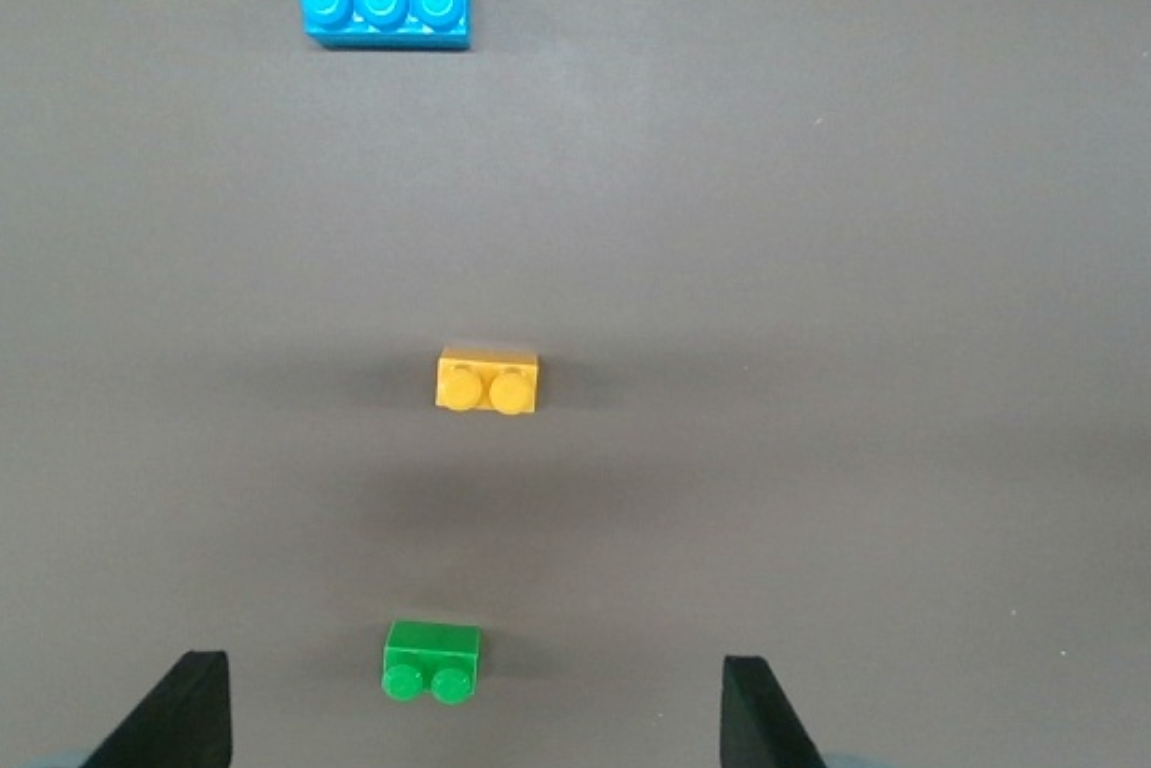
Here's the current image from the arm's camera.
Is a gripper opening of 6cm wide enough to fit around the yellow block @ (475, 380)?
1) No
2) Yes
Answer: 2
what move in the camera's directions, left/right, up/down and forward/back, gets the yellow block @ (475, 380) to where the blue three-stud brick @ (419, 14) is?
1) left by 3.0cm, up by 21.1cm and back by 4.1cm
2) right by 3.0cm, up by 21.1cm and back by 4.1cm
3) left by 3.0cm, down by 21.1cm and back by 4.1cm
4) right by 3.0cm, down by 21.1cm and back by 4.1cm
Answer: 1
